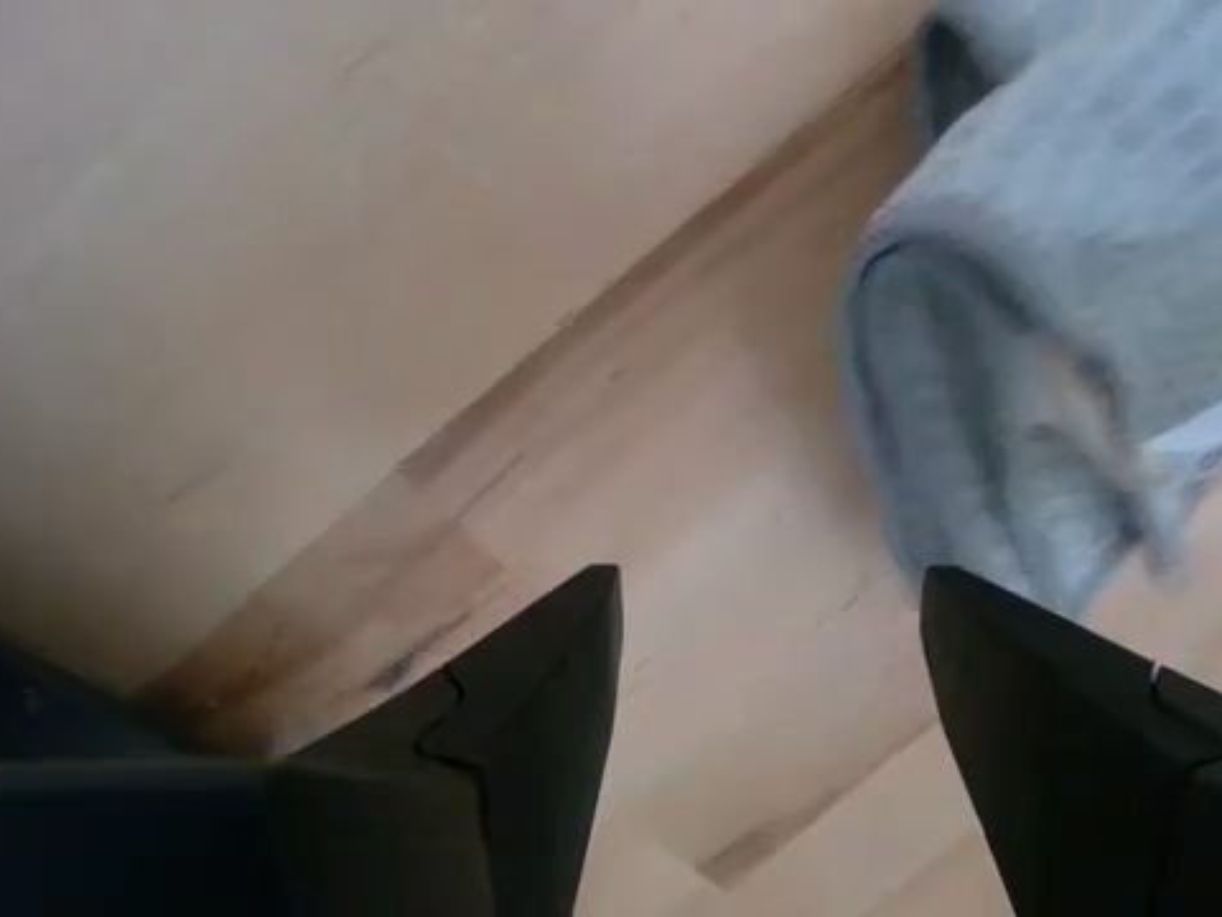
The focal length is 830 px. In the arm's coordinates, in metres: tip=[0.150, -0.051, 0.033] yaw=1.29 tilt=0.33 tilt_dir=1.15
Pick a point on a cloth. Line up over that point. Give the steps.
Cloth: at (1207, 199)
Where the gripper would land: (673, 477)
Gap right in the picture: about 0.099 m
Gap up in the picture: about 0.047 m
Picture right, in the arm's axes = (cos(yaw), sin(yaw)) = (cos(1.29), sin(1.29)) = (0.277, 0.961)
Picture up, in the arm's axes = (-sin(yaw), cos(yaw)) = (-0.961, 0.277)
Move = gap right * picture right + gap up * picture up = 0.099 * (0.277, 0.961) + 0.047 * (-0.961, 0.277) = (-0.018, 0.108) m
New position = tip + move = (0.150, -0.051) + (-0.018, 0.108) = (0.132, 0.057) m
Length of the move = sqrt((-0.018)^2 + 0.108^2) = 0.109 m
Lined up before the move (within 0.02 m)? 0.109 >= 0.02, so no
